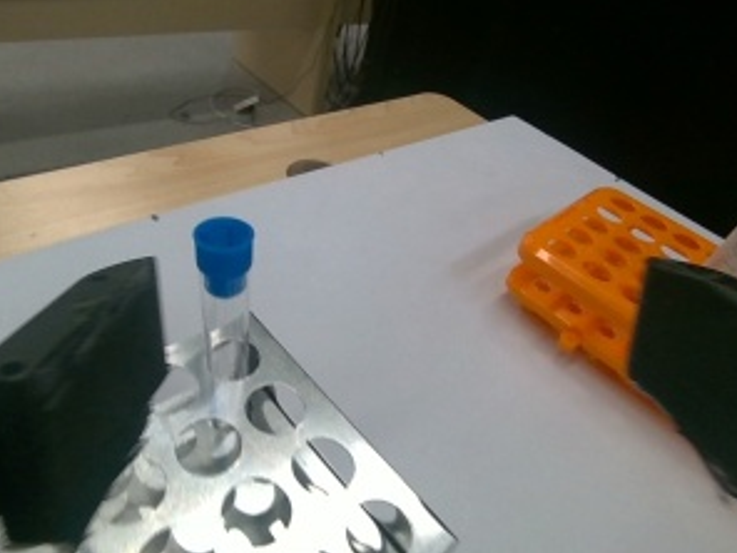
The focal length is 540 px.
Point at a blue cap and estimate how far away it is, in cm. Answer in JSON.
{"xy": [222, 232], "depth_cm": 14.9}
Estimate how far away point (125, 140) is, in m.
1.627
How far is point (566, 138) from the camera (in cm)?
118.2
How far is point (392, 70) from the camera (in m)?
1.407
